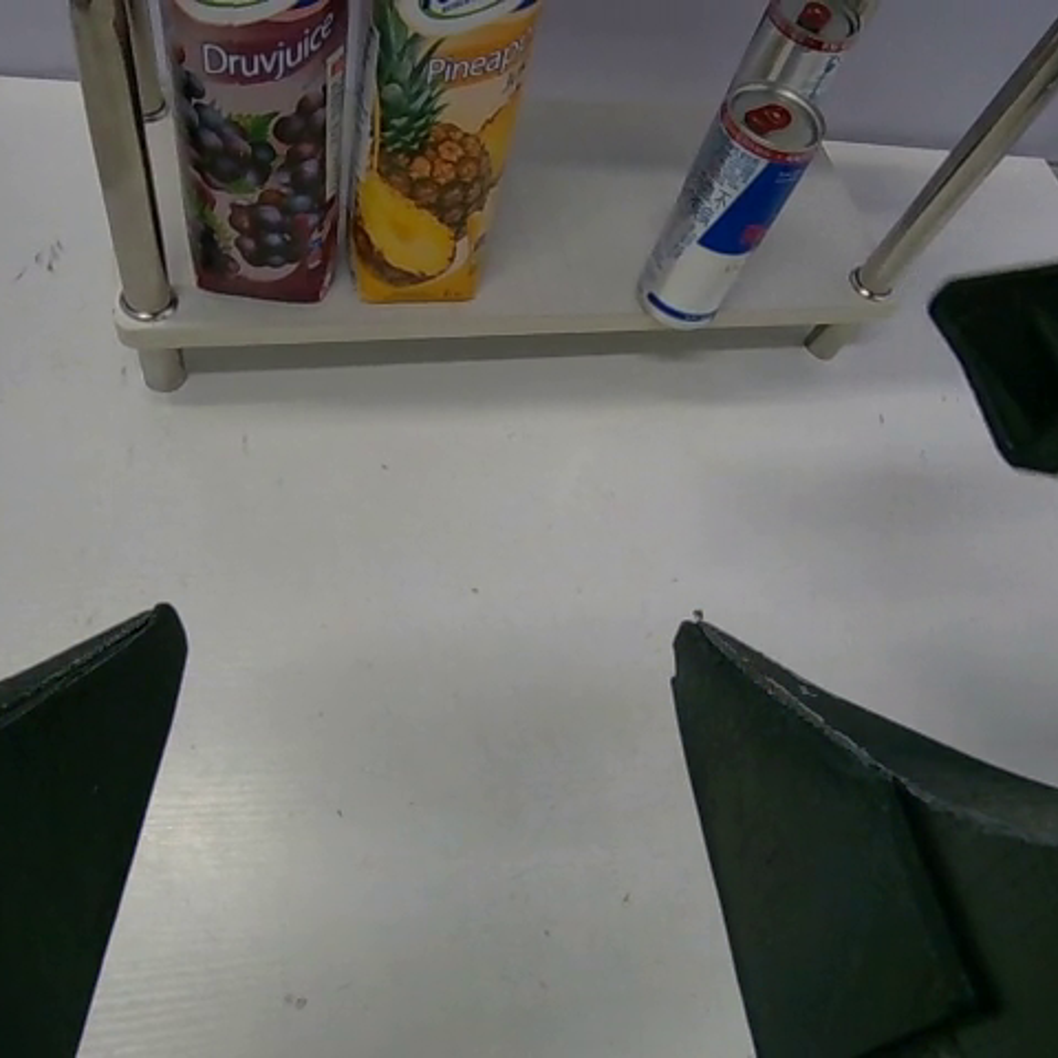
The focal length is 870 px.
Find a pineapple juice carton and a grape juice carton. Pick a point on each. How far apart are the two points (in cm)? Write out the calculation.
Pineapple juice carton: at (446, 60), depth ≈ 35.5 cm
Grape juice carton: at (258, 65), depth ≈ 34.2 cm
Gap in the image plane ≈ 7.5 cm
Depth gap = 35.5 - 34.2 = 1.3 cm
Total distance = √(gap in the image plane² + depth gap²) = √(7.5² + 1.3²) = 7.6 cm
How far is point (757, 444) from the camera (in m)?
0.569
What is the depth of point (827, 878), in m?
0.088
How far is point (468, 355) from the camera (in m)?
0.563
